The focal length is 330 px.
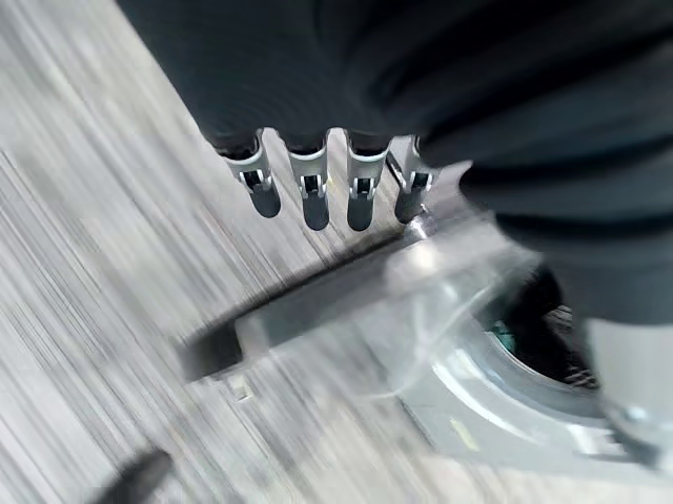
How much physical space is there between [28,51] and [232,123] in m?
0.817

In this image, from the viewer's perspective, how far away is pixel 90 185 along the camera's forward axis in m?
0.569

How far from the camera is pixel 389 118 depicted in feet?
0.210

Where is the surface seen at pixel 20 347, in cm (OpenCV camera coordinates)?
(-45.1, 10.7, 45.9)

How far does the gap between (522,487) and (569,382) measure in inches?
24.87

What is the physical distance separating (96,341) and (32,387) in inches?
3.60

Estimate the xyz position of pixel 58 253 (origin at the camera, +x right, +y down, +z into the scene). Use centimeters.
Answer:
(-44.5, -2.7, 51.5)

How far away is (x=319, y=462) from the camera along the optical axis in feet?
2.109

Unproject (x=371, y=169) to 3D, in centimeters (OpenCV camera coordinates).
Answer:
(1.1, -4.0, 13.0)

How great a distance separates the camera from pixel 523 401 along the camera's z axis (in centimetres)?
55.1

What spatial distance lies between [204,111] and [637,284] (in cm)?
11.8

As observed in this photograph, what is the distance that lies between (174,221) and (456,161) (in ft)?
2.173

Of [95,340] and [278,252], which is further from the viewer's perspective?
[278,252]

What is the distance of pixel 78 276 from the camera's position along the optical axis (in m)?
0.521

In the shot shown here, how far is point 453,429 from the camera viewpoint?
669mm

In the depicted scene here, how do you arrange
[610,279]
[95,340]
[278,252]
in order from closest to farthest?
[610,279] → [95,340] → [278,252]

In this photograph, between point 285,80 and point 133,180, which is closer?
point 285,80

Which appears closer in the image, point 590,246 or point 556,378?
point 590,246

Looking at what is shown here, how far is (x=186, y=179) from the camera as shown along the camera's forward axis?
66.4 cm

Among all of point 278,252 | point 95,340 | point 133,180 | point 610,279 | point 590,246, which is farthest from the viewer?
point 278,252

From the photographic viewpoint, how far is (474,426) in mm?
630

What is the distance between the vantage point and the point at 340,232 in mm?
847

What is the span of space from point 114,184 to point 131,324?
0.842 feet
